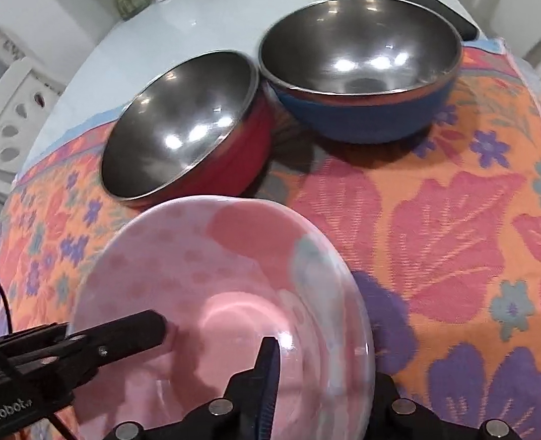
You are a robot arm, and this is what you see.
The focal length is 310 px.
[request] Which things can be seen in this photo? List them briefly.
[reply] Three bowls, floral cloth, black gripper
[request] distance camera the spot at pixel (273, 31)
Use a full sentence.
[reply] The spot at pixel (273, 31) appears at a camera distance of 17.9 centimetres.
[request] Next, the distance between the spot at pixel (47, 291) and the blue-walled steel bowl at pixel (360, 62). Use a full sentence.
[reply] A straight line from the spot at pixel (47, 291) to the blue-walled steel bowl at pixel (360, 62) would be 34.5 centimetres long.
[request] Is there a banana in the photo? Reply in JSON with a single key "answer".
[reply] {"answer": "no"}
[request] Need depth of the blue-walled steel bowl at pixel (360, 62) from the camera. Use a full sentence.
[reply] The photo places the blue-walled steel bowl at pixel (360, 62) at a depth of 19.0 centimetres.
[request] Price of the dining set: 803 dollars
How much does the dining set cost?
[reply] The dining set costs 803 dollars.
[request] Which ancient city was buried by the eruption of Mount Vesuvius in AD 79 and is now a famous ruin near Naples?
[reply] Pompeii
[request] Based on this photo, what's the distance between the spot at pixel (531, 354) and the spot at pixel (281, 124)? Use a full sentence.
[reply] A string stretched from the spot at pixel (531, 354) to the spot at pixel (281, 124) would measure 21.7 centimetres.
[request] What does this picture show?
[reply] A pink bowl and two metal-lined bowls, one red and one blue on the outside, sit on a floral orange cloth with black gripper parts in the foreground.
